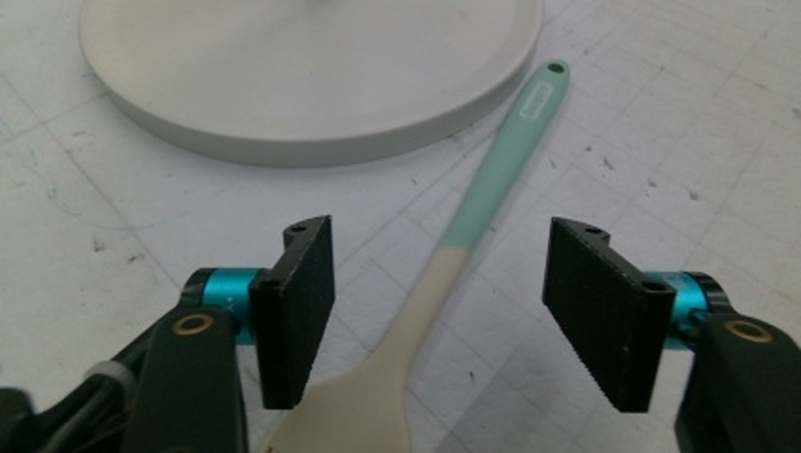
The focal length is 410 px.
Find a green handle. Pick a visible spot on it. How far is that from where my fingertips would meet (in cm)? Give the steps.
Where the fingertips would meet: pixel (435, 253), depth ≈ 11.4 cm
Green handle: pixel (541, 97), depth ≈ 16.3 cm
Ahead = object depth - fingertip depth = 16.3 - 11.4 = 4.9 cm
Right of the fingertips ≈ 4.7 cm
Down from the fingertips ≈ -5.9 cm
Distance = √(ahead² + right² + down²) = √(4.9² + 4.7² + (-5.9)²) = 9.0 cm
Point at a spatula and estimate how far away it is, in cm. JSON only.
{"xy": [346, 419], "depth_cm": 10.1}
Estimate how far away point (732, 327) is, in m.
0.061
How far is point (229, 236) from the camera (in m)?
0.129
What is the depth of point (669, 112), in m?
0.167
